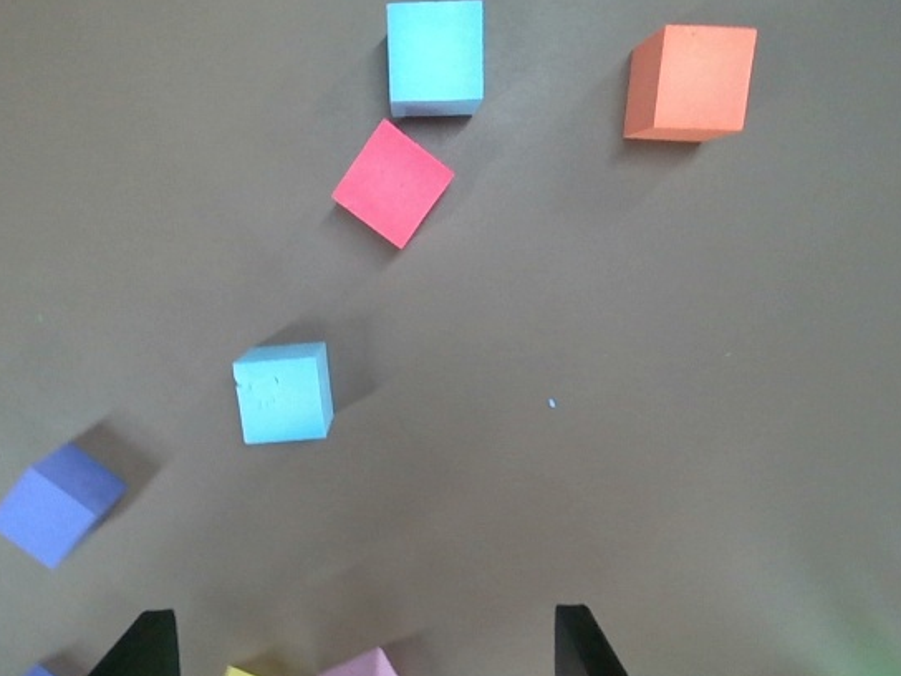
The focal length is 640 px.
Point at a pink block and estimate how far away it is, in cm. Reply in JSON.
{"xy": [393, 184], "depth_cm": 42.3}
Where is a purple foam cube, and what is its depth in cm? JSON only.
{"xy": [65, 494], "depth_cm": 47.5}
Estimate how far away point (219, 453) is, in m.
0.53
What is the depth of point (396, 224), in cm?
43.0
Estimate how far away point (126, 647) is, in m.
0.13
